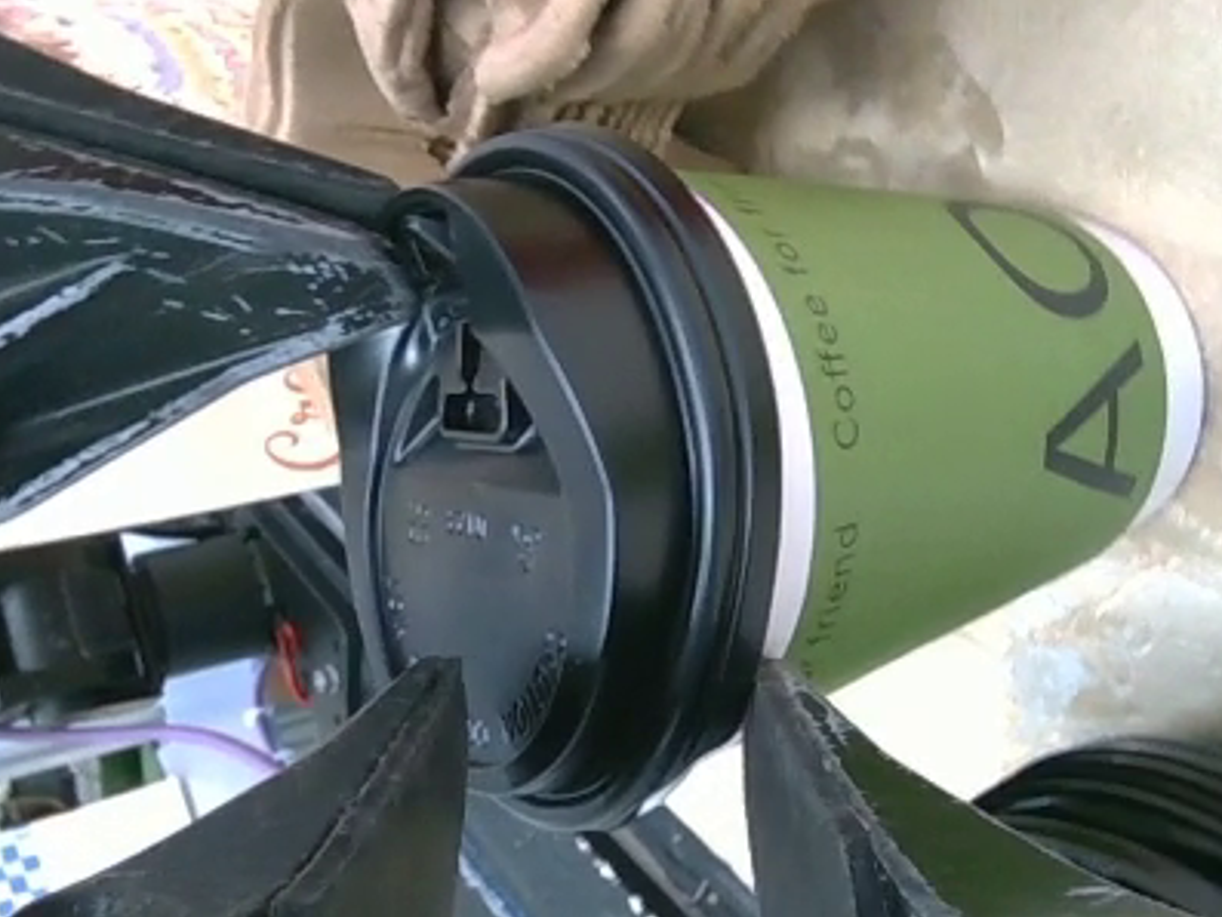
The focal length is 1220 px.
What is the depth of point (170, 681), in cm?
57.0
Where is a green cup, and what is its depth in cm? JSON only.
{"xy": [992, 389], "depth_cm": 15.8}
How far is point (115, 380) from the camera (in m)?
0.17
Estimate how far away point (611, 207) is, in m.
0.14
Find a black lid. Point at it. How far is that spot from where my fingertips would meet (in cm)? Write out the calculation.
Where the fingertips would meet: at (597, 675), depth ~ 14.9 cm
Black lid: at (561, 441), depth ~ 13.0 cm
Forward = object depth - fingertip depth = 13.0 - 14.9 = -1.9 cm
Right of the fingertips ~ -0.4 cm
Down from the fingertips ~ -2.7 cm
Distance = sqrt(forward**2 + right**2 + down**2) = sqrt((-1.9)**2 + (-0.4)**2 + (-2.7)**2) = 3.3 cm
